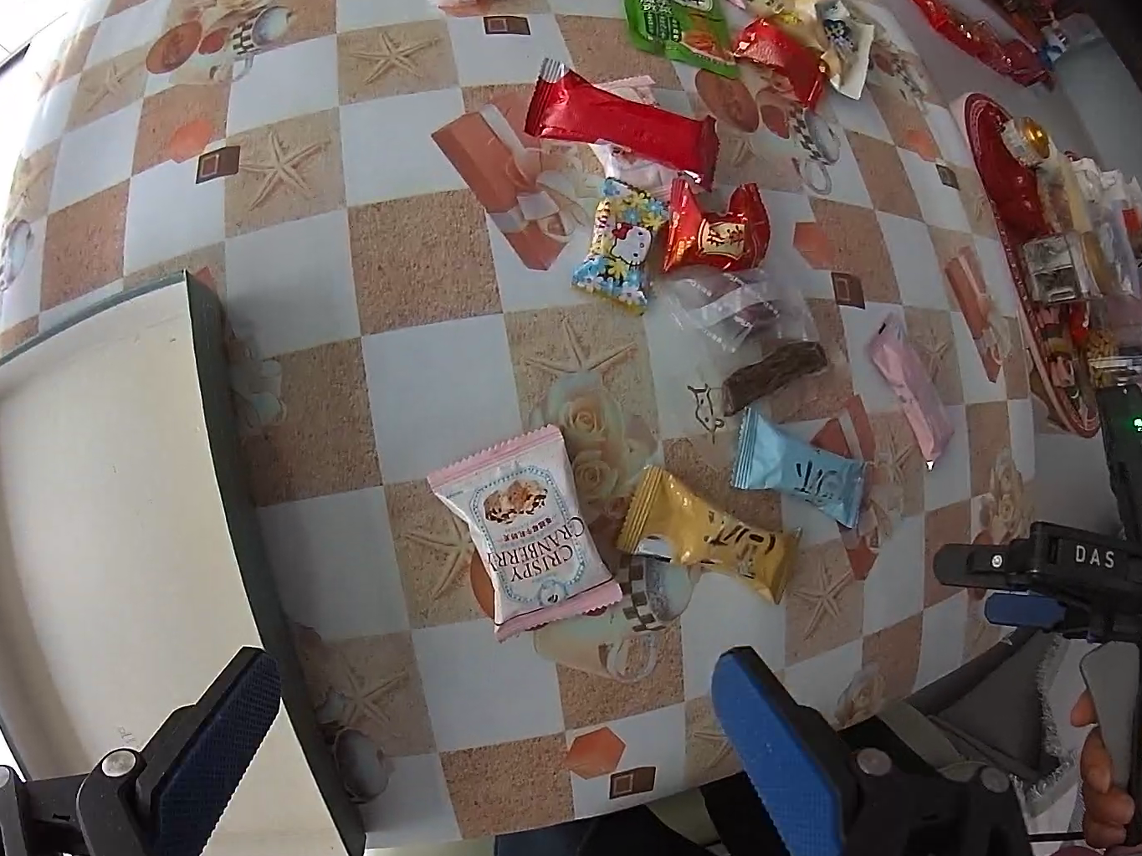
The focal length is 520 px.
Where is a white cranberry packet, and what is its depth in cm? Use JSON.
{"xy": [536, 529], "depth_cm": 21.2}
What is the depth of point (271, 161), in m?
0.201
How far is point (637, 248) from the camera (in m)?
0.210
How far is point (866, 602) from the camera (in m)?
0.251
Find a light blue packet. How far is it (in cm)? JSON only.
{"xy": [799, 474], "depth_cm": 22.2}
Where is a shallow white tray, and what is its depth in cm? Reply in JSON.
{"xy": [81, 554], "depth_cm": 20.4}
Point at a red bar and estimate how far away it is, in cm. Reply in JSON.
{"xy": [620, 128], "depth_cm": 17.9}
